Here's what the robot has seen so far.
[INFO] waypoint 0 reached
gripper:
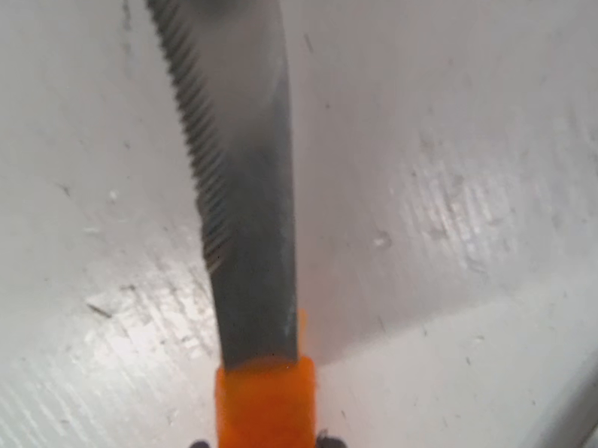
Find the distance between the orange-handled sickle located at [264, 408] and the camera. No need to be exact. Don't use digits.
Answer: Eighty-one millimetres
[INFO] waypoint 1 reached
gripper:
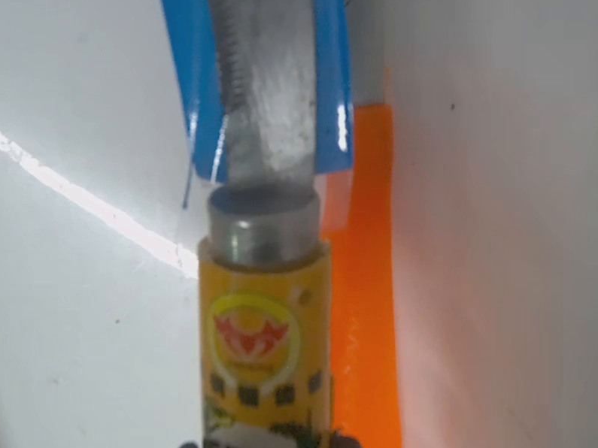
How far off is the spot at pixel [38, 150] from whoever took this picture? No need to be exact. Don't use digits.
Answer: One hundred eighteen millimetres
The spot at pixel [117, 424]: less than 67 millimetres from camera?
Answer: No
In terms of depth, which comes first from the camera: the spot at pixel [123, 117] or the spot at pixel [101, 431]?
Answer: The spot at pixel [123, 117]
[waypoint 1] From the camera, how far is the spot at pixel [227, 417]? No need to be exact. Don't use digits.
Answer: Seventy-three millimetres
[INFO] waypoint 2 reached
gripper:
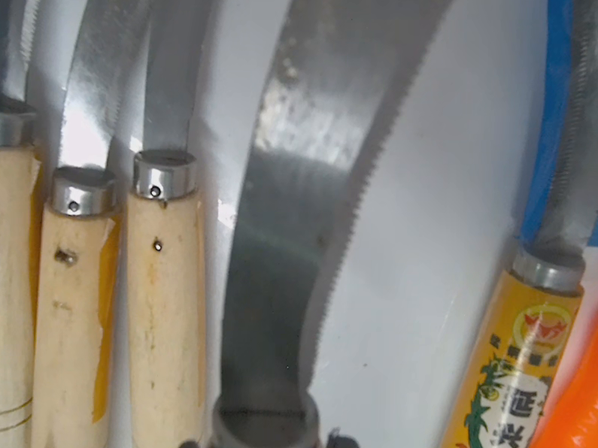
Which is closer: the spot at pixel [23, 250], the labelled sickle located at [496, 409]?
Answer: The spot at pixel [23, 250]
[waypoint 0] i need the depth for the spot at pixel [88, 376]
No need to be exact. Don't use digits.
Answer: One hundred seven millimetres
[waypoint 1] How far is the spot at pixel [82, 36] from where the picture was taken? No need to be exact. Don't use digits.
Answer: One hundred nine millimetres
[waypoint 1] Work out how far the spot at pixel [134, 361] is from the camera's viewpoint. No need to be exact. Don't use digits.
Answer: One hundred forty-four millimetres
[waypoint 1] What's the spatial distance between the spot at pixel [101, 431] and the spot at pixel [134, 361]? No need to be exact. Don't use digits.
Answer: Twenty-six millimetres
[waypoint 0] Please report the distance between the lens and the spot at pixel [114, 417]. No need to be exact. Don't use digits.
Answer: One hundred thirteen millimetres
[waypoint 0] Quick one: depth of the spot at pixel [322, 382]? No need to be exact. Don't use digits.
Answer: One hundred twelve millimetres
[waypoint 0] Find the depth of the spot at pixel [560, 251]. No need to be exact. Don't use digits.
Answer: One hundred one millimetres
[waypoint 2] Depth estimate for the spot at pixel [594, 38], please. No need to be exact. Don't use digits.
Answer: One hundred twenty-seven millimetres
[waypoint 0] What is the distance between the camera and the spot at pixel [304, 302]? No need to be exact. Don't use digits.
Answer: One hundred two millimetres
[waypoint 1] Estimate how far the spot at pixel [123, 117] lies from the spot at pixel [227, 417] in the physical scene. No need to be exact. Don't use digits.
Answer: Seventy-four millimetres
